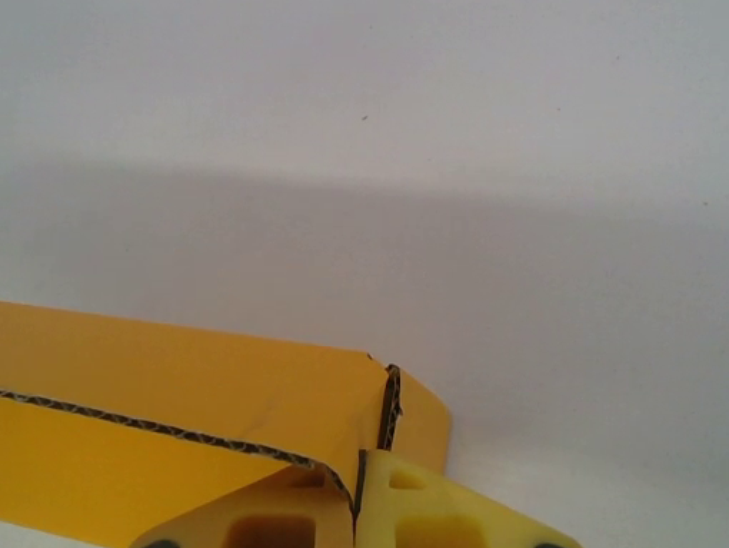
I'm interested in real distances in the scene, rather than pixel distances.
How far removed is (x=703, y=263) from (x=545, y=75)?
0.099 meters

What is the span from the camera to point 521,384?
0.200 metres

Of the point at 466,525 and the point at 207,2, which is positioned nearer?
the point at 466,525

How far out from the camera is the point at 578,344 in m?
0.200

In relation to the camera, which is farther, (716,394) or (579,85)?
(579,85)

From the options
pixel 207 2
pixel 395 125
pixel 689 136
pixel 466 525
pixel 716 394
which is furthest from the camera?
pixel 207 2

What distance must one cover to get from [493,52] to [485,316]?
12.0 cm

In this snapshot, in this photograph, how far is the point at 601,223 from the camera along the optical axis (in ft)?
0.692

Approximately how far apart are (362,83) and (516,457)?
17.3 centimetres

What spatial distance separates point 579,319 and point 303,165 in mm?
133

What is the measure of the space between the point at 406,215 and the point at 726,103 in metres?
0.129

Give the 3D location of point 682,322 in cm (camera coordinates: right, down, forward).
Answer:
(11.0, 1.7, 19.3)

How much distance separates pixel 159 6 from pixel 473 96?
7.44 inches

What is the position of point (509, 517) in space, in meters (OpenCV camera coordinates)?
(0.018, 0.031, 0.070)

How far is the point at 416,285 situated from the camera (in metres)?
0.221

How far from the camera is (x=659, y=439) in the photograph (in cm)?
18.4

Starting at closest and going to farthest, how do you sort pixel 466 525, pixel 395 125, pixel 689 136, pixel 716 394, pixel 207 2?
1. pixel 466 525
2. pixel 716 394
3. pixel 689 136
4. pixel 395 125
5. pixel 207 2

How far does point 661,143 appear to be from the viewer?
8.46 inches

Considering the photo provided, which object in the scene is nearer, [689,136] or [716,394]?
[716,394]

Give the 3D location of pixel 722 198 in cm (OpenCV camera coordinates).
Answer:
(13.0, -2.8, 20.3)

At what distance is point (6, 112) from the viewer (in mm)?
312

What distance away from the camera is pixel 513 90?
23.8cm

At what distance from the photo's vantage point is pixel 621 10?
0.778 feet
